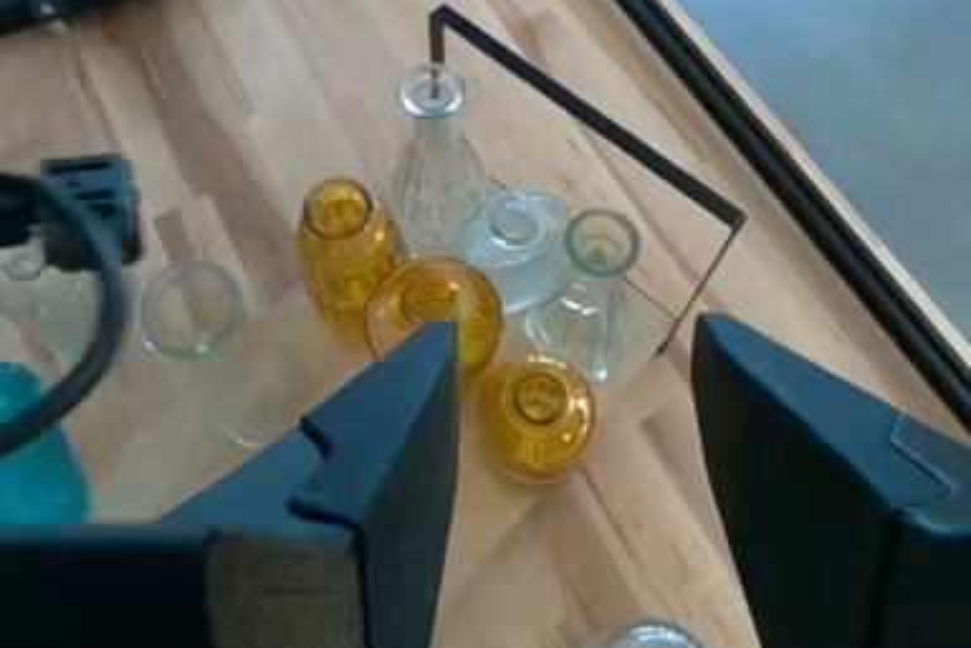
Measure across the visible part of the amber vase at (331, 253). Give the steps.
Real size: about 5.1 cm
Opposite edges: (295, 236), (382, 278)
Size in the image = sqrt((382 - 295)^2 + (278 - 236)^2) = 97 px
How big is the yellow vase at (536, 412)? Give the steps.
Real size: about 6.1 cm
Opposite edges: (536, 358), (536, 482)
Size in the image = 482 - 358 = 124 px
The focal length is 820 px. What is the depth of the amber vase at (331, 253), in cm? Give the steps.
Distance = focal length * real size / size in the image = 820 * 5.1 / 97 = 43.1 cm
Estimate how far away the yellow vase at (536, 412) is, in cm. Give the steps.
Distance = focal length * real size / size in the image = 820 * 6.1 / 124 = 40.3 cm
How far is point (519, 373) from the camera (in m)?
0.400
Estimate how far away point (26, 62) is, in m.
0.654
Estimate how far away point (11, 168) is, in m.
0.607
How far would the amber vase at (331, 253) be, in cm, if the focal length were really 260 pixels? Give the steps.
Distance = focal length * real size / size in the image = 260 * 5.1 / 97 = 13.7 cm
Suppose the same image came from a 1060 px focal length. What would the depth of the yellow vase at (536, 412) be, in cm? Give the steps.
Distance = focal length * real size / size in the image = 1060 * 6.1 / 124 = 52.1 cm
